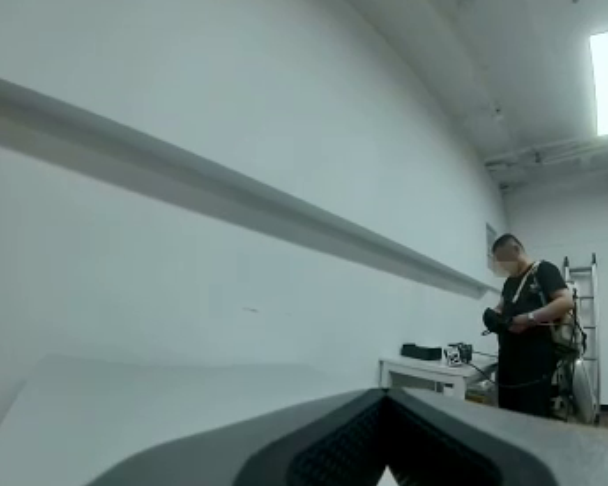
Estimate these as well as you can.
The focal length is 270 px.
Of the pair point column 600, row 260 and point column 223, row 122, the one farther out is point column 600, row 260.
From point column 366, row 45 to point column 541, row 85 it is 170 centimeters.
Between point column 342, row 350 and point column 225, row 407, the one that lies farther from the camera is point column 342, row 350.
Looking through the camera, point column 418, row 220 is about 165 centimeters away.
